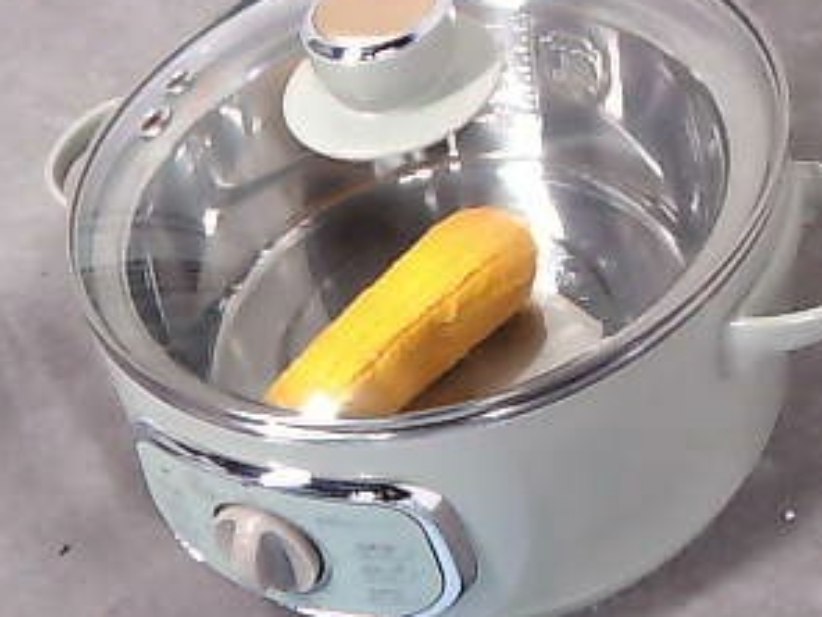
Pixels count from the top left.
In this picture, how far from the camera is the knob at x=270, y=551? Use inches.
~15.7 inches.
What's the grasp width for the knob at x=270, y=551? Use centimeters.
~3.8 centimeters.
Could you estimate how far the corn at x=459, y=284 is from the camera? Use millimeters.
~454 millimeters.
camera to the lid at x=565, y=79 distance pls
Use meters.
~0.470 meters.
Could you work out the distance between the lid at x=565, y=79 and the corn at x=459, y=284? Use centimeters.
~9.1 centimeters.
